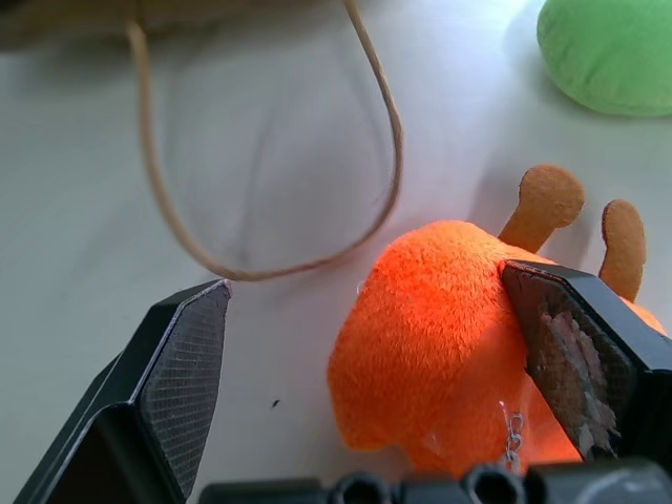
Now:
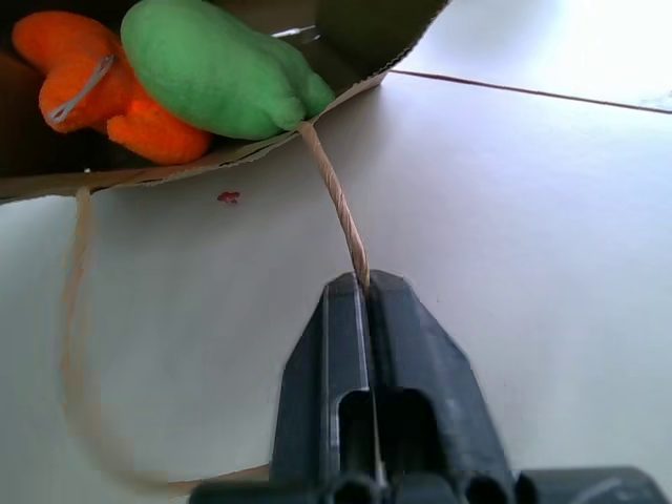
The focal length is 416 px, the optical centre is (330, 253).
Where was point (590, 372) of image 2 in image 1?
[477, 177]
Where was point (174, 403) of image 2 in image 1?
[34, 175]
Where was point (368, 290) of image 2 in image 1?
on the gripper
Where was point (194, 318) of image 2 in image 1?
[65, 92]
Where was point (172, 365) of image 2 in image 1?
[35, 138]
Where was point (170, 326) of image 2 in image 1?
[35, 97]
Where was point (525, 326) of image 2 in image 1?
[424, 130]
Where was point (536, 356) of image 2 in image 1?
[428, 158]
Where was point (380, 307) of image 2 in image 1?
on the gripper
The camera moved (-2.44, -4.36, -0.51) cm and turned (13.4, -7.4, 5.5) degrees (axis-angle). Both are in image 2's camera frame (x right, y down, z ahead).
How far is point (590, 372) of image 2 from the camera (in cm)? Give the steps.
Match in image 1: (477, 177)
Lens distortion: small
With the camera's turn undone = (477, 177) rotated by (-13.4, 7.4, -5.5) degrees = (533, 257)
Disparity in y = 257 - 372 = -115 px
Pixels from centre = 257 - 253 = 4 px
Depth = (focal length × move down - pixels from centre × move ahead) / disparity = (416 × (-4.36) - 4 × (-0.51)) / (-115) = (-1813.76 - (-2.04)) / (-115) = -1811.72 / (-115) = 15.8 cm
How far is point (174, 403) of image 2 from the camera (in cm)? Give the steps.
Match in image 1: (34, 175)
Lens distortion: small
With the camera's turn undone = (34, 175) rotated by (-13.4, 7.4, -5.5) degrees = (109, 299)
Disparity in y = 299 - 403 = -104 px
Pixels from centre = 299 - 253 = 46 px
Depth = (focal length × move down - pixels from centre × move ahead) / disparity = (416 × (-4.36) - 46 × (-0.51)) / (-104) = (-1813.76 - (-23.46)) / (-104) = -1790.3 / (-104) = 17.2 cm
